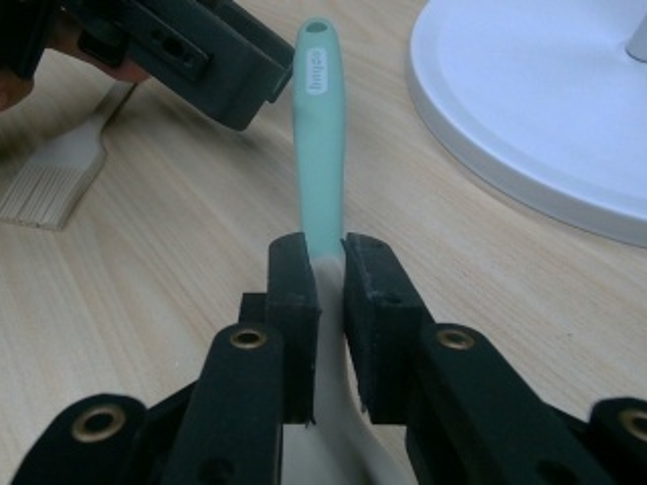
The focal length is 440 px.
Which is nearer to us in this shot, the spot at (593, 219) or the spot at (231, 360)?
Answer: the spot at (231, 360)
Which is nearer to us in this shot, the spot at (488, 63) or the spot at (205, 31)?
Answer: the spot at (205, 31)
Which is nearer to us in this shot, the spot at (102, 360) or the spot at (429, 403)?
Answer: the spot at (429, 403)
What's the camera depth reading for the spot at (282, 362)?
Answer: 64 mm
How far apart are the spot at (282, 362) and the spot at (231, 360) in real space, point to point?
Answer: 7 mm
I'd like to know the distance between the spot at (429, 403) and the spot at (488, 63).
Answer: 187 mm
